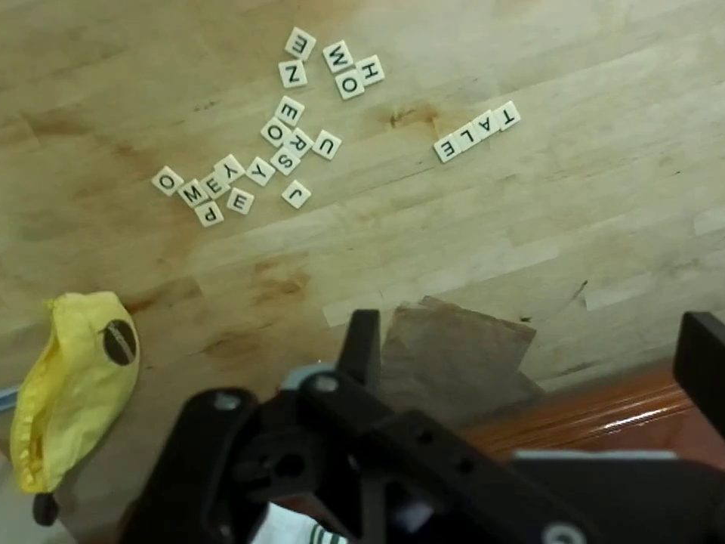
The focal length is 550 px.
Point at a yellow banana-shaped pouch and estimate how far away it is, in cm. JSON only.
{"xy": [77, 384], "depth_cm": 47.6}
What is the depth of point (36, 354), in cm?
51.7
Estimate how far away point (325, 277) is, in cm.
51.6
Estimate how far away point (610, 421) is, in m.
0.441
